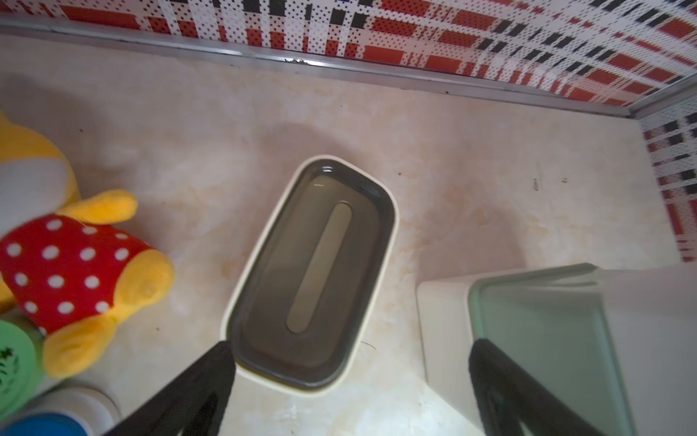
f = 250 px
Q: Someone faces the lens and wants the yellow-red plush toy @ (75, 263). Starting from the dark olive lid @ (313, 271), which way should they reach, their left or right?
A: right
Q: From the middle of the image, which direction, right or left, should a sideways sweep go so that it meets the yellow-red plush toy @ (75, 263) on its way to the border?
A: left
